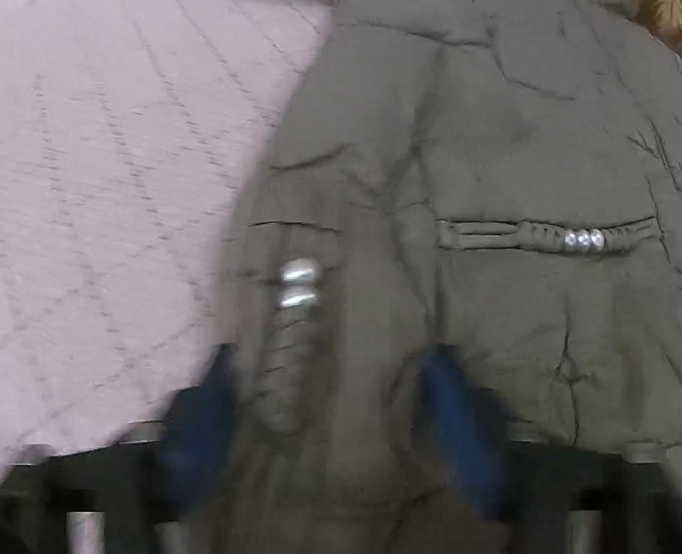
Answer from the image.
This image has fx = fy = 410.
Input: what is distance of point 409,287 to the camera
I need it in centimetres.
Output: Roughly 13 centimetres.
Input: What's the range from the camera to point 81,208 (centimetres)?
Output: Roughly 15 centimetres.
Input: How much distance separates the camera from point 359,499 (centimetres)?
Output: Roughly 10 centimetres.
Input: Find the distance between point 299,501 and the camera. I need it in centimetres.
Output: Roughly 9 centimetres.
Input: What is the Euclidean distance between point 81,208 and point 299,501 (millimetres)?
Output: Roughly 143 millimetres.
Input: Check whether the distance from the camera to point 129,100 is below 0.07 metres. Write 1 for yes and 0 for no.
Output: 0
